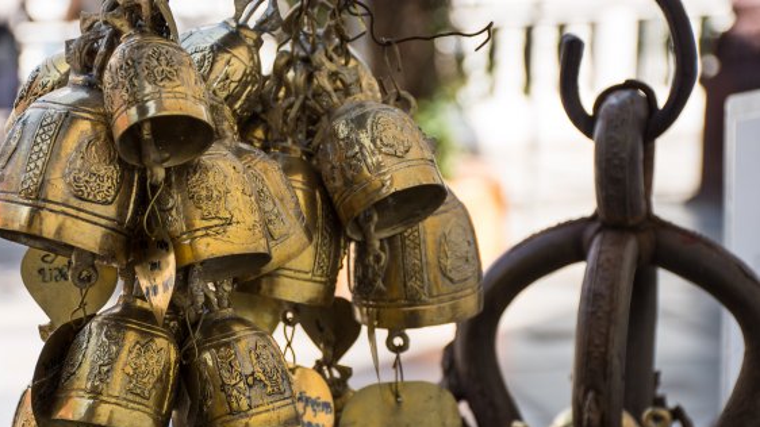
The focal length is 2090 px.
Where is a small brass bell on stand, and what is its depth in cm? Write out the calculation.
Location: (64, 176)
Opposite edges: (61, 254), (77, 46)
Span in pixels = sqrt((77 - 61)^2 + (254 - 46)^2) = 209 px
Physical span: about 8.2 cm
Distance = focal length * physical span / span in pixels = 2090 * 8.2 / 209 = 82.0 cm
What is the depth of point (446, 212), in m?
0.974
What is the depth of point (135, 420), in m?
0.834
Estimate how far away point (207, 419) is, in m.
0.859
